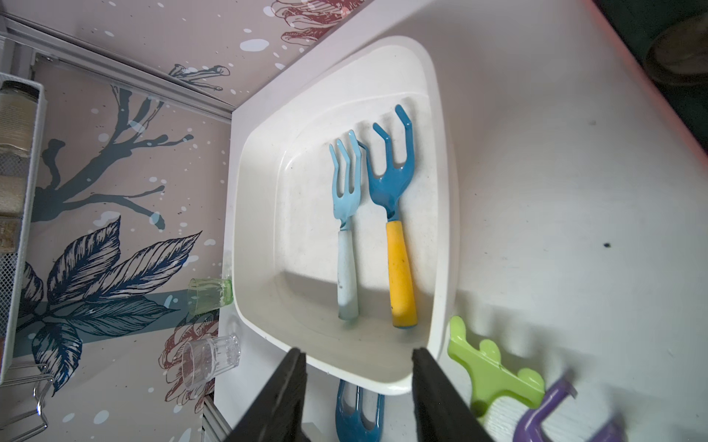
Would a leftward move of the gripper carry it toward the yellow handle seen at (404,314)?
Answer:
no
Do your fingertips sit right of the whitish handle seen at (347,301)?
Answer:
yes
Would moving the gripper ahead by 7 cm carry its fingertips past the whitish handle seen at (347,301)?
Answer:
no
